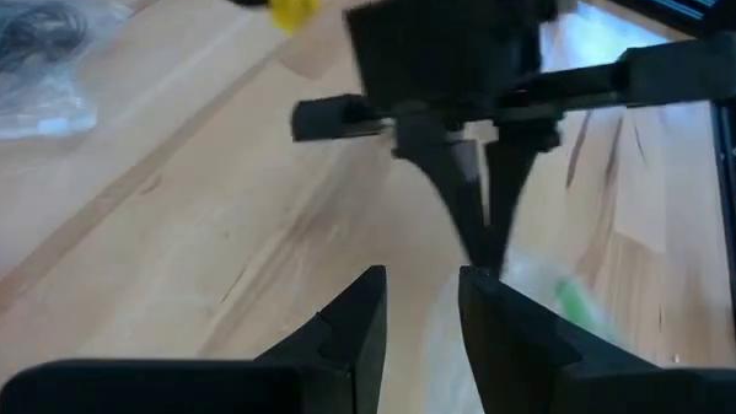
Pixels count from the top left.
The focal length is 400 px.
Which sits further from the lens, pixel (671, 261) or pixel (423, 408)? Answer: Pixel (671, 261) sits farther back.
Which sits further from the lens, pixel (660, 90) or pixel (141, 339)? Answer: Pixel (141, 339) sits farther back.
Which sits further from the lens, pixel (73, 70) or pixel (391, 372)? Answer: Pixel (73, 70) sits farther back.
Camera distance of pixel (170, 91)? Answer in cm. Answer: I'd estimate 30 cm.
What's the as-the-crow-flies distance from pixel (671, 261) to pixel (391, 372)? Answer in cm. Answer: Best guess: 24 cm.
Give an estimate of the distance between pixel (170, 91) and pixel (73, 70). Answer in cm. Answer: Estimated: 6 cm.
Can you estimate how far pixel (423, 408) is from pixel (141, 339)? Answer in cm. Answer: Approximately 15 cm.
